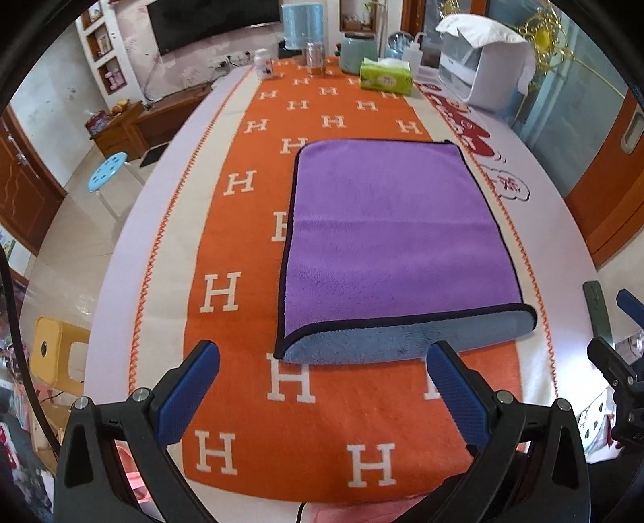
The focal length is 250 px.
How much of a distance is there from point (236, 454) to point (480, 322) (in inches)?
10.83

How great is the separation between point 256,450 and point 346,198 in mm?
306

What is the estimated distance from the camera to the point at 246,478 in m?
0.167

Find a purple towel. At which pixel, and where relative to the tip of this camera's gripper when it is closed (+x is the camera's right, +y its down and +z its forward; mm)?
(395, 237), offset (87, -75, 147)

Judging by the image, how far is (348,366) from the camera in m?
0.220

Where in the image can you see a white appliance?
[487,64]

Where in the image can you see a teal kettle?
(358,52)

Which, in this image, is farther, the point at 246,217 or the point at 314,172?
the point at 314,172

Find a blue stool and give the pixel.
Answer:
[109,171]

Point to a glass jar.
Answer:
(316, 58)

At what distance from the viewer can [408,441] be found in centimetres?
18.2

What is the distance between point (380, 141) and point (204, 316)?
0.376m

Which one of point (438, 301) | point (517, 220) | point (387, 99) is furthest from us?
point (387, 99)

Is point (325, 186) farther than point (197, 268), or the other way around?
point (325, 186)

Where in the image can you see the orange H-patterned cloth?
(242, 282)

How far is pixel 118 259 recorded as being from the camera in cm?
28.6

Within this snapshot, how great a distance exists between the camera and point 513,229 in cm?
28.9

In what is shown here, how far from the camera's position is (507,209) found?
0.309m

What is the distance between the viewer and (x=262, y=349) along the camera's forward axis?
0.229 metres

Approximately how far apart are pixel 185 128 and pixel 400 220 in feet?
1.729

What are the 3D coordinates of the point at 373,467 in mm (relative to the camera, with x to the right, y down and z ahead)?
(49, 179, 171)

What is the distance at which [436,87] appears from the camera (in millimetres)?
542

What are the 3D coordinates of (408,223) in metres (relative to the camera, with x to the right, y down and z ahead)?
(0.108, -0.061, 0.287)
